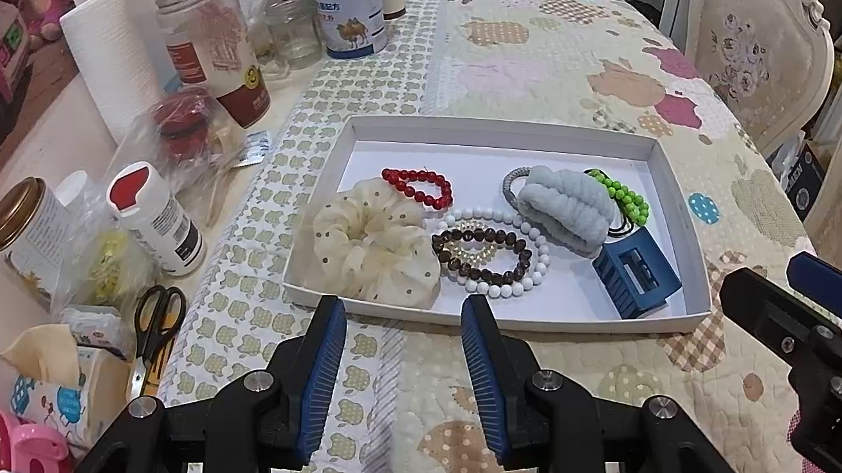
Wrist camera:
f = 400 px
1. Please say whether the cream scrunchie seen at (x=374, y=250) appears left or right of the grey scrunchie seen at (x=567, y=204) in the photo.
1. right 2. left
2
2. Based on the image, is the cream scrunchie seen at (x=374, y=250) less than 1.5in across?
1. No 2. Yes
1
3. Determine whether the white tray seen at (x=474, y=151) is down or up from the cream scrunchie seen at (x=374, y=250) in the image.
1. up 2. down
1
